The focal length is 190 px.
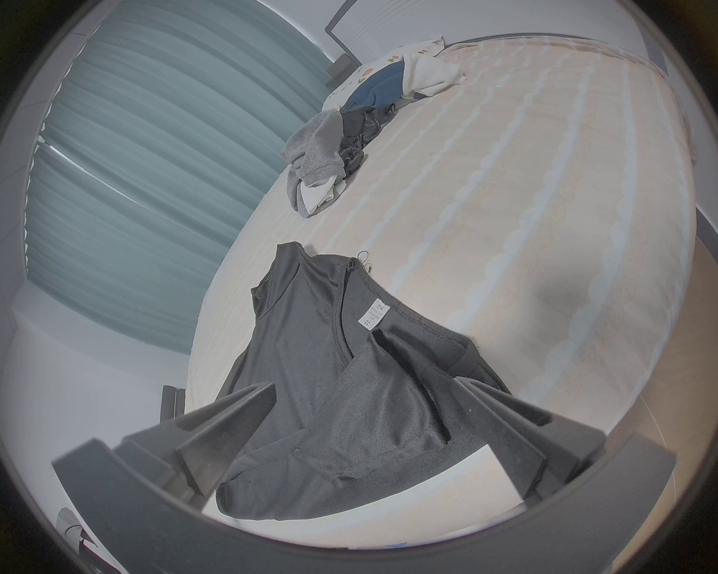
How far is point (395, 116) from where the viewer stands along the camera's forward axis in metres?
0.375

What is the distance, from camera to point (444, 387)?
12.5 centimetres

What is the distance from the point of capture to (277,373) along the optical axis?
26.5 centimetres

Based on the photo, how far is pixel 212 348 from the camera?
58.2cm

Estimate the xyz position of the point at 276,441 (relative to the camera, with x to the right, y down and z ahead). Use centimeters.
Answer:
(-11.1, 20.9, 20.8)

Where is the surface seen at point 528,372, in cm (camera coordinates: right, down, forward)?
(11.4, 5.7, 9.7)

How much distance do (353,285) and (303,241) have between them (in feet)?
0.659

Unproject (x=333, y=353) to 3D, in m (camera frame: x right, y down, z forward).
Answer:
(-0.028, 0.075, 0.213)

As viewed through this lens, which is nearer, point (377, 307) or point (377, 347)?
point (377, 347)

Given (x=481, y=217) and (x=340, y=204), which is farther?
(x=340, y=204)

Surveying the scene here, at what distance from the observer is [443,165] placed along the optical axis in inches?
8.49

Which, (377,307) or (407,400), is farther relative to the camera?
(377,307)

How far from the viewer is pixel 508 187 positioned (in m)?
0.149

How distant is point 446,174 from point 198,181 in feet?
5.465

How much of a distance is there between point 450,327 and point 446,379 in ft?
0.139

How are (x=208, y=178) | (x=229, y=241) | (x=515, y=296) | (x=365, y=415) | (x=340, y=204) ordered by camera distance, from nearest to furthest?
1. (x=515, y=296)
2. (x=365, y=415)
3. (x=340, y=204)
4. (x=208, y=178)
5. (x=229, y=241)

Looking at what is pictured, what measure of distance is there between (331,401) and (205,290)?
6.642ft

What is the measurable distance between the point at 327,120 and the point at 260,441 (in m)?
0.604

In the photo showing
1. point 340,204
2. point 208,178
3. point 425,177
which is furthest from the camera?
point 208,178

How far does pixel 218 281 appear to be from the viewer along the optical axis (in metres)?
1.024

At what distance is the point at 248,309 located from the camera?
1.475 feet

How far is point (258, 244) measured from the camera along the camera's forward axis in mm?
640

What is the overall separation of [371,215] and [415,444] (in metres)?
0.271
